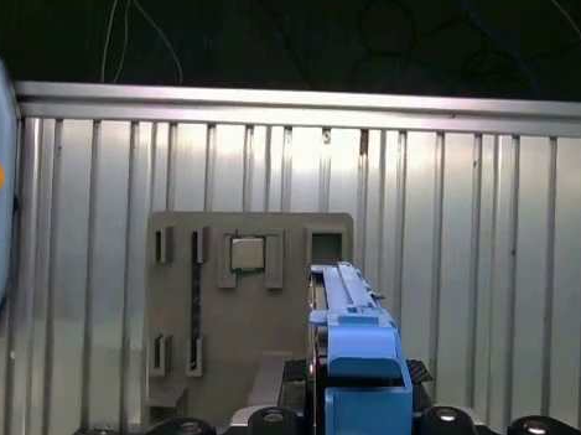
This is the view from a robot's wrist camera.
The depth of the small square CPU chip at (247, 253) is 50cm.
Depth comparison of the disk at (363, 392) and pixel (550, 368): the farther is pixel (550, 368).
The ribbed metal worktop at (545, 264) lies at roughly 51cm from the camera.
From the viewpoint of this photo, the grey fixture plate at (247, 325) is 51cm away.
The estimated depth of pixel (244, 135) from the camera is 52cm.
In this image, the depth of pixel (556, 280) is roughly 51cm.
